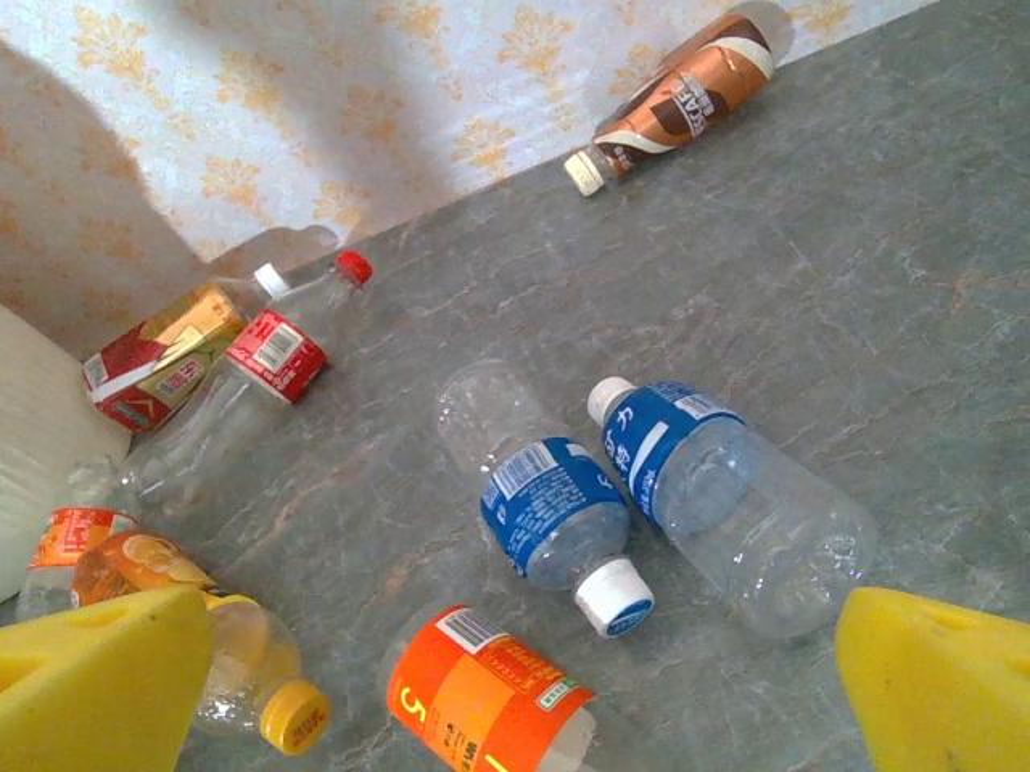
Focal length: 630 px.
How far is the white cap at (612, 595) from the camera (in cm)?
29.6
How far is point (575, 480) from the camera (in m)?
0.297
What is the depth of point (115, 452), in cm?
53.0
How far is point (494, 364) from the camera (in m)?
0.361
